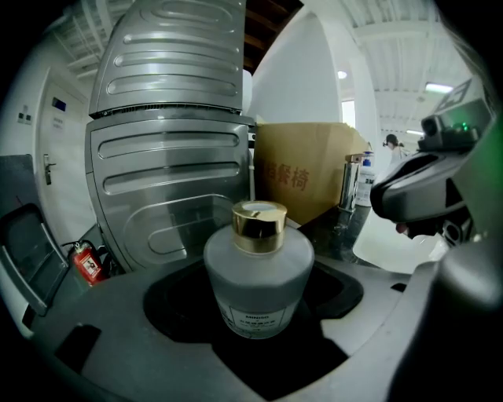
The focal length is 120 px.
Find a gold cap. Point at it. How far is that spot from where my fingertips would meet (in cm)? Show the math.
Where the fingertips would meet: at (261, 253), depth ≈ 11.0 cm
Gold cap: at (257, 221), depth ≈ 7.5 cm
Ahead = object depth - fingertip depth = 7.5 - 11.0 = -3.5 cm
Right of the fingertips ≈ -0.6 cm
Down from the fingertips ≈ -4.0 cm
Distance = sqrt(ahead^2 + right^2 + down^2) = sqrt((-3.5)^2 + (-0.6)^2 + (-4.0)^2) = 5.3 cm
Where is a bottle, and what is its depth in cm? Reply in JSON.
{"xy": [259, 261], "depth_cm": 7.4}
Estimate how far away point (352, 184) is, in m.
0.29
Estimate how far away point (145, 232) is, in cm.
26.5
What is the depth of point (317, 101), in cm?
75.0
